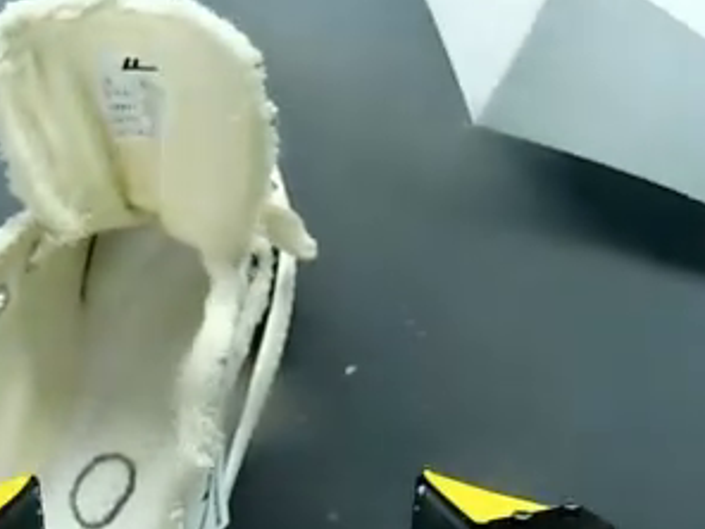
Operator: How far off is the surface at 518,94 from whoever took this picture? Answer in mm. No need to be exact.
Robot: 299 millimetres
Operator: how far is the surface at 63,86 from the surface at 518,94 in real life
Answer in mm. No need to be exact.
Robot: 266 millimetres
Operator: Which one is less deep in the scene, the surface at 63,86 or the surface at 96,299?
Robot: the surface at 63,86
Operator: Along the viewing direction, how far away is the surface at 591,299? Answer in mm. No need to be exact.
Robot: 286 millimetres
Operator: Which is nearest the camera out of the surface at 403,55 and the surface at 67,468?
Robot: the surface at 67,468
Operator: I want to know how far the surface at 96,299 is from the surface at 591,299. Answer in mm. No need to be exact.
Robot: 274 millimetres
